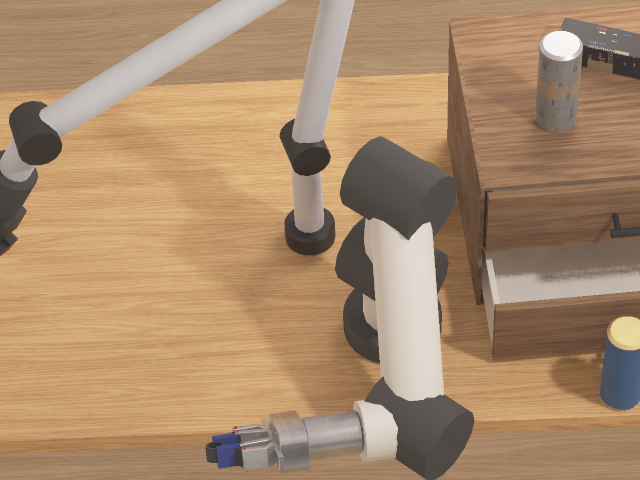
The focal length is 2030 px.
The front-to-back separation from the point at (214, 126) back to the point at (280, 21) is 1.50 m.
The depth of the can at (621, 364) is 2.50 m.
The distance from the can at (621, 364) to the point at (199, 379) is 0.55 m.
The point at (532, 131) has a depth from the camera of 2.58 m.
